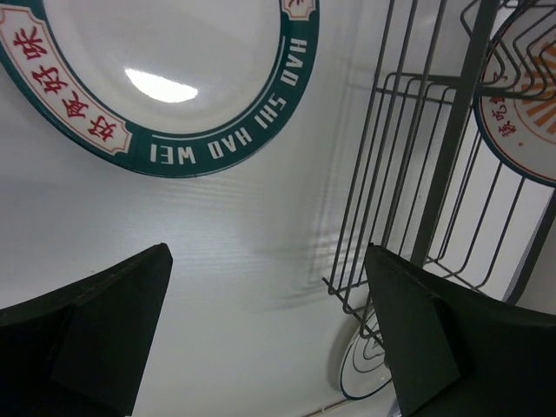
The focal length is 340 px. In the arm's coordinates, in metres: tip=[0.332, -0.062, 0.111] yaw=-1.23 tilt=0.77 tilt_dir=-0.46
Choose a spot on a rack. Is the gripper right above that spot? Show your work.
Rack: pixel (433, 197)
Spot straight below the gripper: (181, 191)
Gap right in the picture ≈ 0.124 m
Gap up in the picture ≈ 0.000 m
Picture right, in the arm's axes = (cos(yaw), sin(yaw)) = (cos(-1.23), sin(-1.23)) = (0.334, -0.942)
Picture up, in the arm's axes = (-sin(yaw), cos(yaw)) = (0.942, 0.334)
Move = gap right × picture right + gap up × picture up = 0.124 × (0.334, -0.942) + 0.000 × (0.942, 0.334) = (0.041, -0.117) m
New position = tip + move = (0.332, -0.062) + (0.041, -0.117) = (0.373, -0.179) m
Distance to move = √(0.041² + (-0.117)²) = 0.124 m
Lined up (within 0.02 m)? 0.124 ≥ 0.02, so no
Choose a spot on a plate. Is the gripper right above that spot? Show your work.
Plate: pixel (172, 89)
Spot straight below the gripper: (181, 191)
Gap right in the picture ≈ 0.000 m
Gap up in the picture ≈ 0.067 m
Picture right, in the arm's axes = (cos(yaw), sin(yaw)) = (cos(-1.23), sin(-1.23)) = (0.334, -0.942)
Picture up, in the arm's axes = (-sin(yaw), cos(yaw)) = (0.942, 0.334)
Move = gap right × picture right + gap up × picture up = 0.000 × (0.334, -0.942) + 0.067 × (0.942, 0.334) = (0.063, 0.022) m
New position = tip + move = (0.332, -0.062) + (0.063, 0.022) = (0.395, -0.040) m
Distance to move = √(0.063² + 0.022²) = 0.067 m
Lined up (within 0.02 m)? 0.067 ≥ 0.02, so no
